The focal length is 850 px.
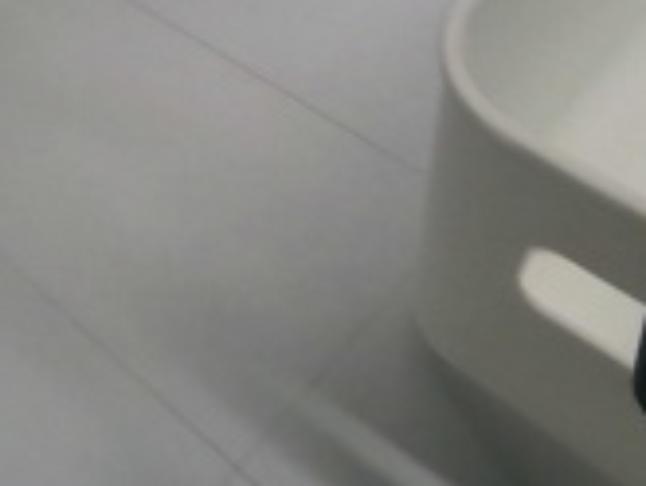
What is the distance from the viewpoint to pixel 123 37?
0.860ft

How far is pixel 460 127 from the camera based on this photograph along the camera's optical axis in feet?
0.450

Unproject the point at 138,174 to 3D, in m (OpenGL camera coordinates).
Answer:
(-0.052, 0.019, -0.235)

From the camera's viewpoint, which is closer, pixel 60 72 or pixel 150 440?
pixel 150 440

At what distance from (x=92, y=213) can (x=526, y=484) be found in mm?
124

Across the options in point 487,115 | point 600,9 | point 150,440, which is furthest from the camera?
point 600,9

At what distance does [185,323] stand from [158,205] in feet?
0.119

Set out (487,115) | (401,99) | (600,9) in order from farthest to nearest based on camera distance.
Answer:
(401,99)
(600,9)
(487,115)

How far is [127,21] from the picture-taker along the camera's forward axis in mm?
266

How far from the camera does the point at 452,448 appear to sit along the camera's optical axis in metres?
0.203

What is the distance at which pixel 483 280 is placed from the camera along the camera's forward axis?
16.5 centimetres

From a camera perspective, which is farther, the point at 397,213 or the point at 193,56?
the point at 193,56

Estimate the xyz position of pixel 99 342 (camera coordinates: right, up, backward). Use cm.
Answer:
(-5.6, -2.5, -21.0)

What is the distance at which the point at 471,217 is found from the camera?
152 mm

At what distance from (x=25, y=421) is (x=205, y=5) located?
14.4 centimetres

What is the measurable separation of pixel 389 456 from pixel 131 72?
0.134 meters

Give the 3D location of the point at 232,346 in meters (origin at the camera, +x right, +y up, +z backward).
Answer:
(-0.023, -0.025, -0.212)

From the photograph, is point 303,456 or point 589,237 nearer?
point 589,237

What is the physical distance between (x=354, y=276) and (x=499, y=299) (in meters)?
0.061

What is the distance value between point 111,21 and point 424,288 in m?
0.143

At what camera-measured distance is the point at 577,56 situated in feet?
0.760

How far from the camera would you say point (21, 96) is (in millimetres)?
249

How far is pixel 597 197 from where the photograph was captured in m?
0.128
